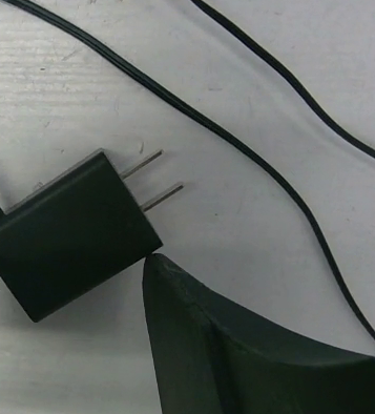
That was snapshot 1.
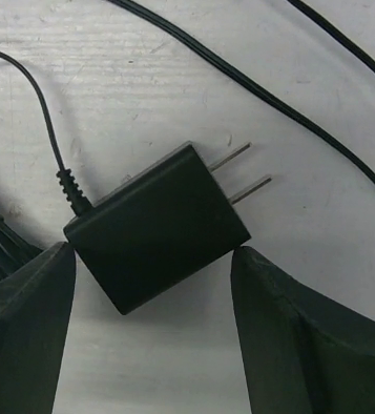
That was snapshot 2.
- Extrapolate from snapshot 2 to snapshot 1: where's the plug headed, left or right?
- Left
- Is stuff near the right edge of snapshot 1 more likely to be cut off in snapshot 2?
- Yes
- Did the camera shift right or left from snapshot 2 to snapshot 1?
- Right
